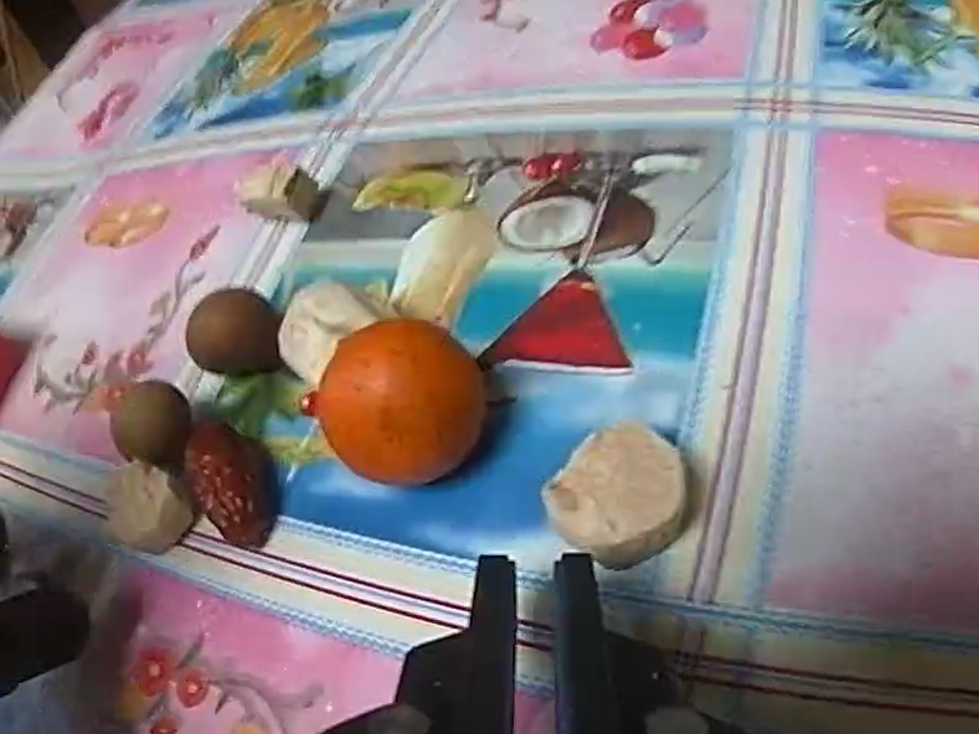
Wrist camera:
If someone pokes the left side of the beige chunk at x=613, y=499 from the camera's perspective, does it slide farther or closer with respect to the orange at x=400, y=403?

farther

If this image were shown on a transparent display and viewed from its back, is the beige chunk to the right or left of the orange at x=400, y=403?

left

